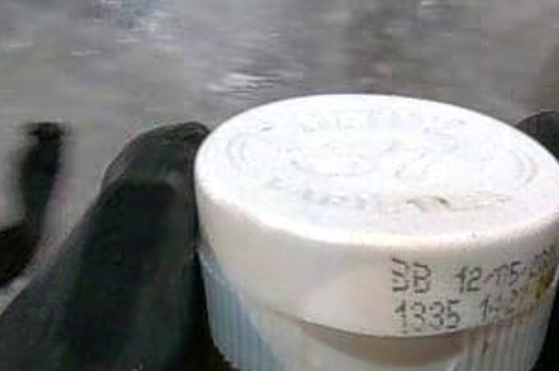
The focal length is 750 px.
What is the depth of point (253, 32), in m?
0.20
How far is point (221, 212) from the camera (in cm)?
6.5
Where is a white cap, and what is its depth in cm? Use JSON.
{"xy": [383, 229], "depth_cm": 6.0}
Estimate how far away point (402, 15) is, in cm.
24.0
